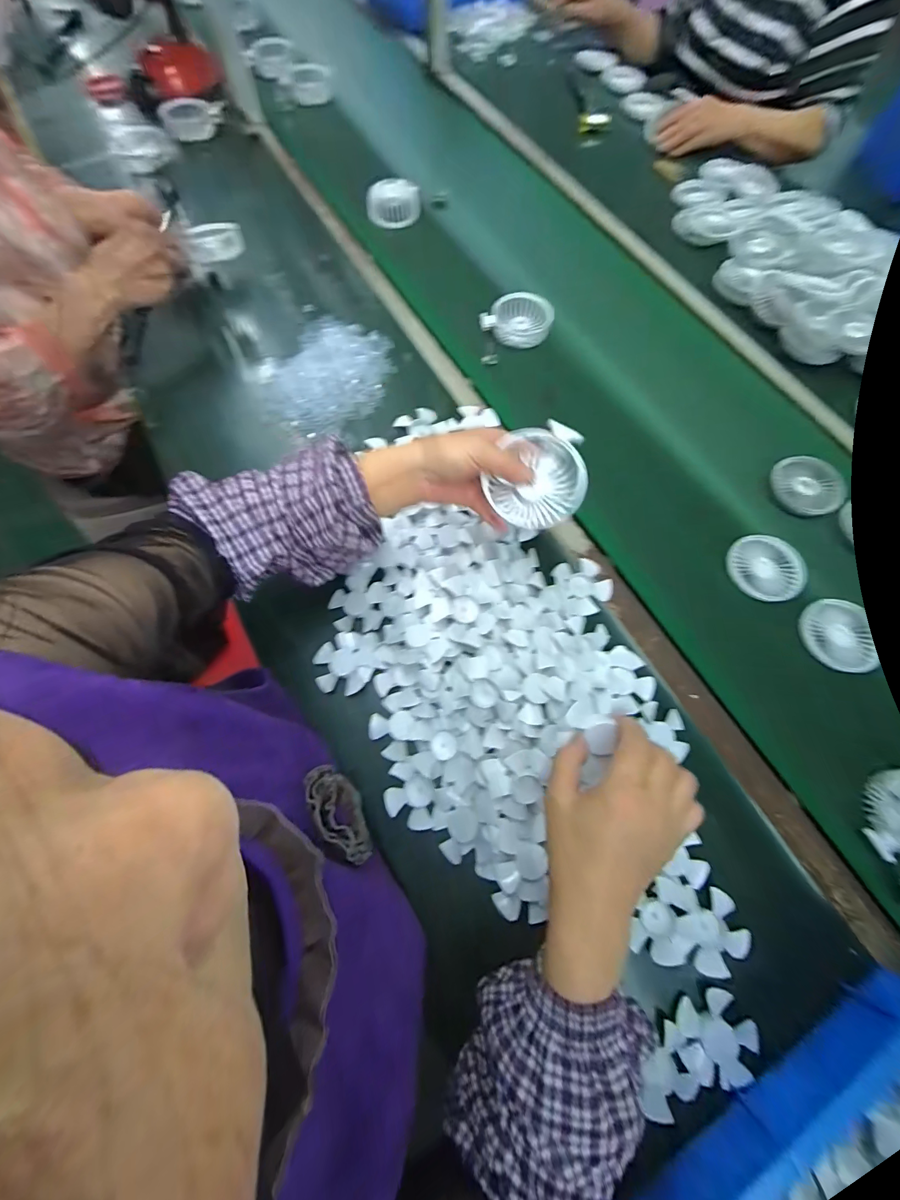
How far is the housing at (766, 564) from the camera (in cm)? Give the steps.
Edge pixels: (725, 568), (807, 568)
Real size: about 10.3 cm
Apparent size = 807 - 725 = 82 px
Focal length: about 410 px
Depth = focal length * real size / apparent size = 410 * 10.3 / 82 = 51.5 cm
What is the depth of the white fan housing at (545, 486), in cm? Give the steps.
Edge pixels: (480, 480), (588, 480)
Real size: about 10.4 cm
Apparent size = 588 - 480 = 108 px
Depth = focal length * real size / apparent size = 410 * 10.4 / 108 = 39.5 cm
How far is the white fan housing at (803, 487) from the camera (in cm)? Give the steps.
Edge pixels: (768, 485), (846, 485)
Real size: about 10.6 cm
Apparent size = 846 - 768 = 78 px
Depth = focal length * real size / apparent size = 410 * 10.6 / 78 = 55.7 cm
